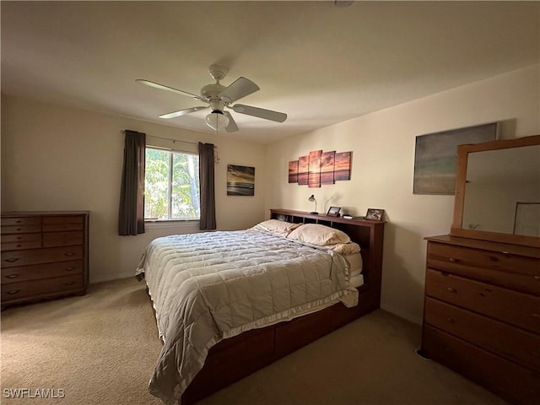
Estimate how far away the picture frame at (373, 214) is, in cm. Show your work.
Edges: (365, 213), (385, 215)
Actual span ≈ 25.2 cm
Apparent span = √((385 - 365)² + (215 - 213)²) = 20 px
Focal length ≈ 220 px
Depth = focal length × actual span / apparent span = 220 × 25.2 / 20 = 277.2 cm
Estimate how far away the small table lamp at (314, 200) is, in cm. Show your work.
Edges: (311, 194), (314, 214)
Actual span ≈ 34.1 cm
Apparent span = √((314 - 311)² + (214 - 194)²) = 20 px
Depth = focal length × actual span / apparent span = 220 × 34.1 / 20 = 375.1 cm
